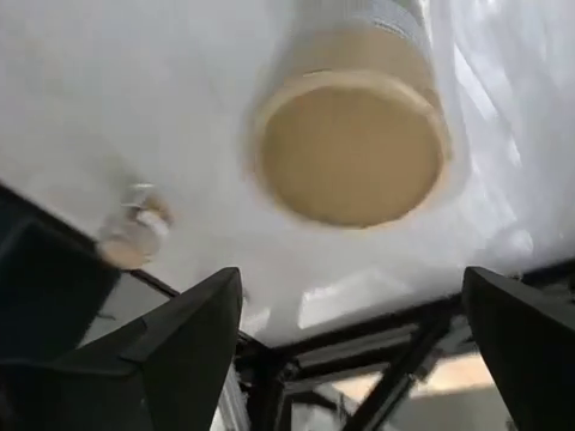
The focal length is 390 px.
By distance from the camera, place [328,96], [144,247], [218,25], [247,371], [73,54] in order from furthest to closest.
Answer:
[247,371]
[144,247]
[73,54]
[218,25]
[328,96]

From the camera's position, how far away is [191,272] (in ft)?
1.31

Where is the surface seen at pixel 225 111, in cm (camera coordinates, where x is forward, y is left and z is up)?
(24.8, 3.8, 6.5)

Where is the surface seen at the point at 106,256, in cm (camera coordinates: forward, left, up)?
(29.6, 13.2, -3.0)

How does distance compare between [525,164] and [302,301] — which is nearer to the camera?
[525,164]

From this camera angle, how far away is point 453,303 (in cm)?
33.3

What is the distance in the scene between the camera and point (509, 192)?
242 millimetres

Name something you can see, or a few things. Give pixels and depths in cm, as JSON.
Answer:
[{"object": "tan-topped jar", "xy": [349, 144], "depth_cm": 10.9}]

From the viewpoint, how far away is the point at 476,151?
0.23m

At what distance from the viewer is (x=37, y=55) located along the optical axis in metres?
0.25

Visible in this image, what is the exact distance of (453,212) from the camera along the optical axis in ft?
0.87

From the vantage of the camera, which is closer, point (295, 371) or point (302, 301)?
point (302, 301)

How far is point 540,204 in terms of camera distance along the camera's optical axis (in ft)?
0.80

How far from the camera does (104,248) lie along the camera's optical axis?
0.29 meters

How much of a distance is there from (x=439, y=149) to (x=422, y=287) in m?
0.26

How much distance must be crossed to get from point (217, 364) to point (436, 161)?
77 millimetres

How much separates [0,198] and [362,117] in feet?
1.24

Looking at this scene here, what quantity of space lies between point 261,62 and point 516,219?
19.8 cm
